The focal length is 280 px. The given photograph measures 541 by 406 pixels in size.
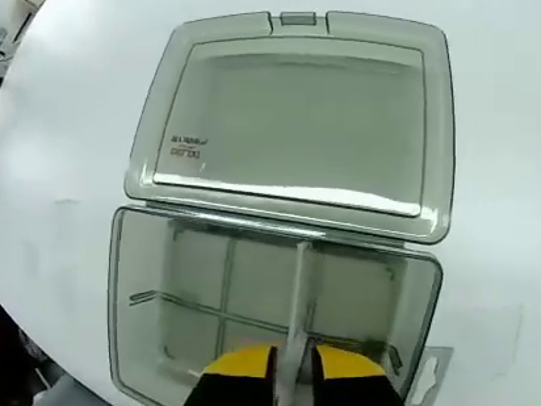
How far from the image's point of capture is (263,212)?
12.8 centimetres

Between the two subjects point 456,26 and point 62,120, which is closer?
point 456,26

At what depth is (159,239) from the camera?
0.550 feet

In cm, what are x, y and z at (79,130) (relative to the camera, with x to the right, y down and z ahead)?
(-18.9, -7.5, 22.0)

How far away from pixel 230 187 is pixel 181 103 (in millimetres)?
63

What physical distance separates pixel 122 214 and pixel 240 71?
0.106 metres

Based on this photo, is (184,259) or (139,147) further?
(184,259)

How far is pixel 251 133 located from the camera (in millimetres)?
145

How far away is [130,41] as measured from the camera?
0.218 metres

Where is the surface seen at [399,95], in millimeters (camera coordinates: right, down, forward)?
(67, -58, 127)

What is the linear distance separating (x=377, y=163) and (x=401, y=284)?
2.69 inches

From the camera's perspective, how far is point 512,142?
0.126 metres

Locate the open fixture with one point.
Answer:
(138, 325)

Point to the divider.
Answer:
[298, 312]

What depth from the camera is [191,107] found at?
0.151 m

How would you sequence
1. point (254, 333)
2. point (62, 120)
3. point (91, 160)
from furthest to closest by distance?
point (62, 120) → point (91, 160) → point (254, 333)

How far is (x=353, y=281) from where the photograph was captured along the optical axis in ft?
0.471

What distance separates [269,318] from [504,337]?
0.156 meters

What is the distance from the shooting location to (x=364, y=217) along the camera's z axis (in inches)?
4.60
